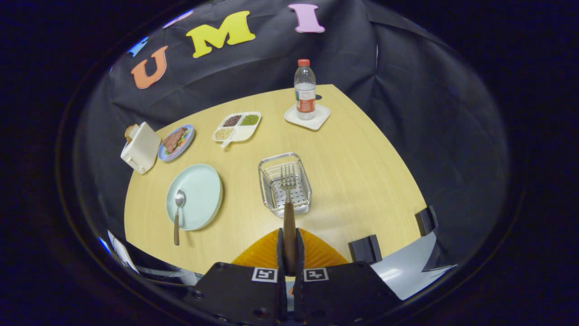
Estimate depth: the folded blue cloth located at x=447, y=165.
I can't spot any folded blue cloth.

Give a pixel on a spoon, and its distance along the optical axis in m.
x=177, y=213, 0.282 meters

